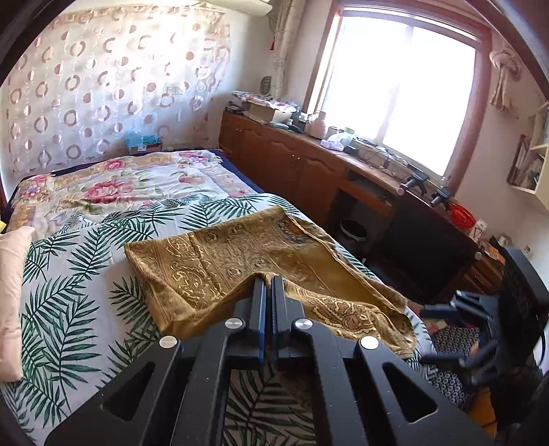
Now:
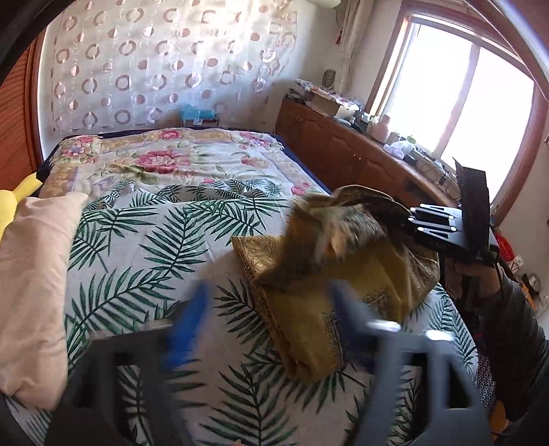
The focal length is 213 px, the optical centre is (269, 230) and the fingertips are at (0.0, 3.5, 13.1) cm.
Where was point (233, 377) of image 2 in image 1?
[118, 350]
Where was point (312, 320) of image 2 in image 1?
[167, 300]
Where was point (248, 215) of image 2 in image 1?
[146, 226]
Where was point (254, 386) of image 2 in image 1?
[132, 358]
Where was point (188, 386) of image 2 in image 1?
[88, 356]
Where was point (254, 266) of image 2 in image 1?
[137, 265]
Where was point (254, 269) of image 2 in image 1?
[138, 267]
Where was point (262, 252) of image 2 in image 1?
[145, 254]
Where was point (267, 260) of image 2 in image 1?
[148, 260]
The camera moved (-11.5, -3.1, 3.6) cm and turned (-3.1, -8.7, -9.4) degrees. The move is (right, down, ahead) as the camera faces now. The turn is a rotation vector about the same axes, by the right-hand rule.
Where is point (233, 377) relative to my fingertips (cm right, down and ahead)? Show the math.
Match in image 1: (118, 350)
Lens distortion: too large to triangulate
Depth ≈ 13.8 cm
Right of the camera ≈ -2.8 cm
Down from the camera ≈ 11.7 cm
From the fingertips = (right, down, depth) - fingertips = (-2.8, 11.7, 13.8) - (0.0, 3.5, 13.1) = (-2.8, 8.2, 0.7) cm
Between the fingers? no
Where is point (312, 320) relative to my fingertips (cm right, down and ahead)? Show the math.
Match in image 1: (167, 300)
Lens distortion: too large to triangulate
Depth ≈ 16.4 cm
Right of the camera ≈ 3.6 cm
Down from the camera ≈ 7.5 cm
From the fingertips = (right, down, depth) - fingertips = (3.6, 7.5, 16.4) - (0.0, 3.5, 13.1) = (3.6, 4.0, 3.3) cm
Between the fingers? no
